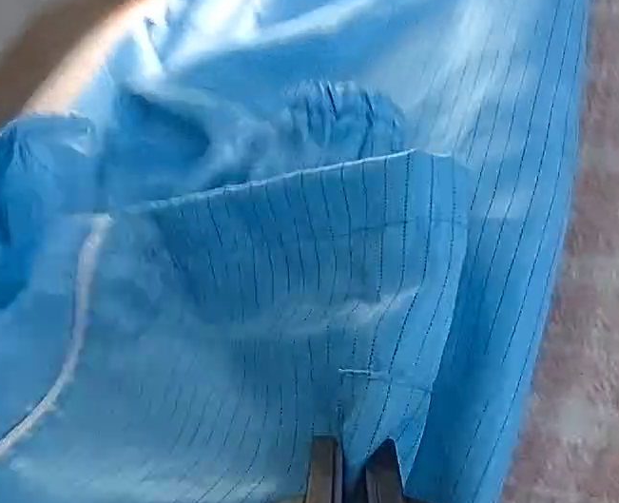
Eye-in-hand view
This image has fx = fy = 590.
how far the surface at (149,98) from the surface at (473,226)
A rough figure will do.
6 inches
how far the surface at (616,208) from the surface at (54,304)
A rough figure will do.
7 inches
how far the surface at (254,59) from the surface at (456,47)
A rough figure will do.
3 inches
The surface at (254,59) is how far from the camera? A rough figure will do.
8 inches
Where along the depth axis is the surface at (54,304), counting from the camera? A rough figure will do.
8 inches
